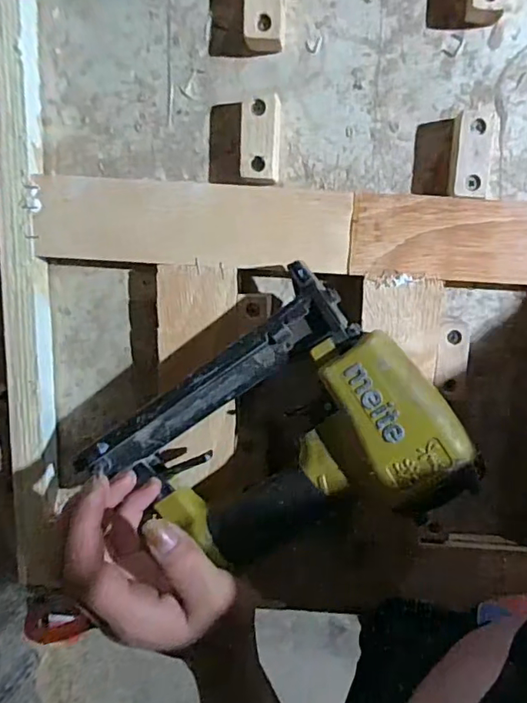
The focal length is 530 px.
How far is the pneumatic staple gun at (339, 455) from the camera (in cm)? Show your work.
Opposite edges: (199, 546), (408, 357)
Real span: about 17.4 cm
Span in the image = sqrt((408 - 199)^2 + (546 - 357)^2) = 282 px
Depth = focal length * real span / span in the image = 530 * 17.4 / 282 = 32.7 cm
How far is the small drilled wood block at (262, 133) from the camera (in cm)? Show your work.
Opposite edges: (259, 96), (259, 183)
Real span: about 5.5 cm
Span in the image = 183 - 96 = 87 px
Depth = focal length * real span / span in the image = 530 * 5.5 / 87 = 33.5 cm
